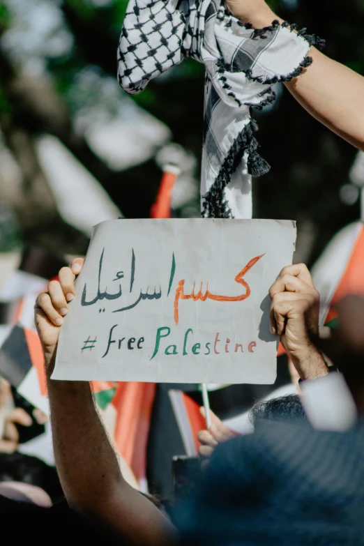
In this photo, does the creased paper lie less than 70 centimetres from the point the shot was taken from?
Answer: no
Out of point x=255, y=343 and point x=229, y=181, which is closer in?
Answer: point x=255, y=343
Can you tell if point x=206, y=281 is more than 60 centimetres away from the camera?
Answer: yes
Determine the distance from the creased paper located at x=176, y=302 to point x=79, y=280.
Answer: ~16 centimetres
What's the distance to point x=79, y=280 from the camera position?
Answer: ~155 centimetres
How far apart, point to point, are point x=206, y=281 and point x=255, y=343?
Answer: ~12 centimetres
